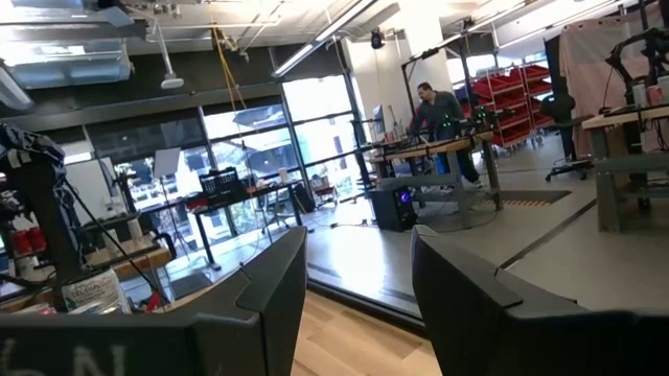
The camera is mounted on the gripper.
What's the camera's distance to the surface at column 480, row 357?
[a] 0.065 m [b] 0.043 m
a
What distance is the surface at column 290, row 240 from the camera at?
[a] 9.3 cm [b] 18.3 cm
a
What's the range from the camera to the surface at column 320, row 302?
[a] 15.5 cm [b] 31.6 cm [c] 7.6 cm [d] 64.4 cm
d
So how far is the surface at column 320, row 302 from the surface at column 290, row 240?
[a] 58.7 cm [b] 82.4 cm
a
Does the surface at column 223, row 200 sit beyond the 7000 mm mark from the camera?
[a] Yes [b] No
b
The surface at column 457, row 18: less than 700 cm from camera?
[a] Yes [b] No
a
